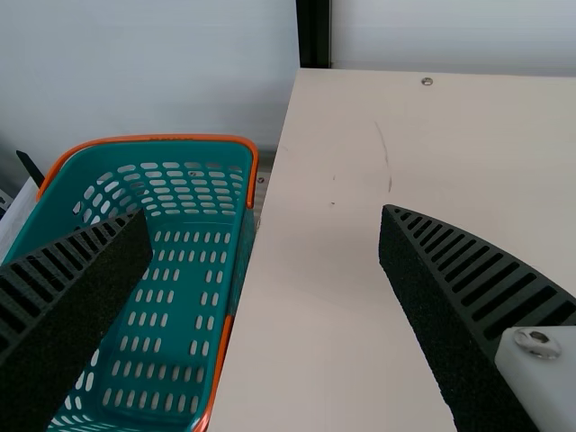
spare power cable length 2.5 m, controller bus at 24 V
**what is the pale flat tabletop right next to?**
a teal basket with orange trim

**At what distance from the camera does the point at (480,129) appear? Tell me briefly.**
16.6 inches.

**The green basket at pixel (145,141) vs the point at (47,102): is the first one farther from the camera?**
Nope

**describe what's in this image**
A wrist or gripper camera view with two dark ribbed gripper fingers over a pale flat surface, with a plastic basket on the left and a light wall behind.

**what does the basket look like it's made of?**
It looks like molded plastic.

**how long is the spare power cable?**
2.5 m

**For the point at (478,91) and the point at (397,200), whose distance to the camera is larger? Answer in a sentence.**
I think the point at (478,91).

